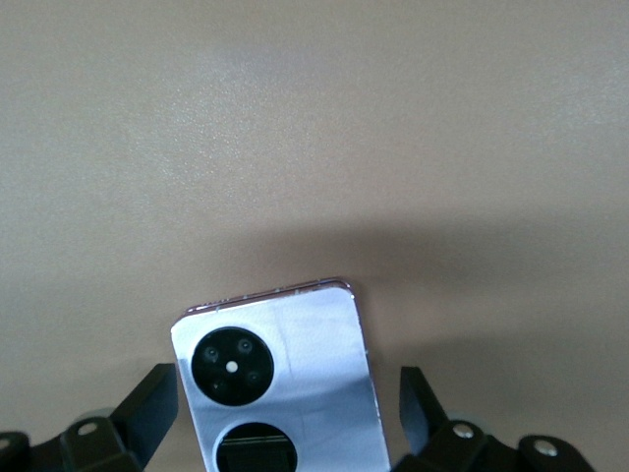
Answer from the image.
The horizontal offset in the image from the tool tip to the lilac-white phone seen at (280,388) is 4 millimetres left.
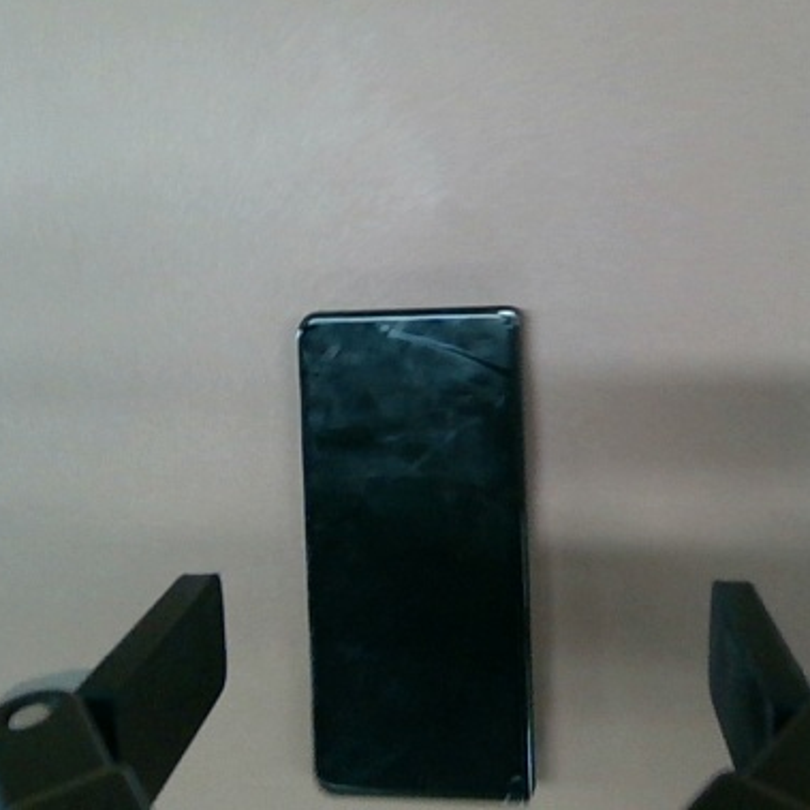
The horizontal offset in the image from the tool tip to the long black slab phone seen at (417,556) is 23 millimetres left.
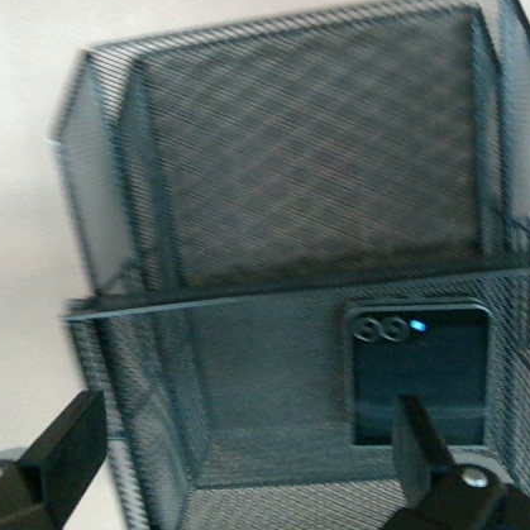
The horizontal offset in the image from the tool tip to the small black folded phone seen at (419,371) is 80 millimetres right.
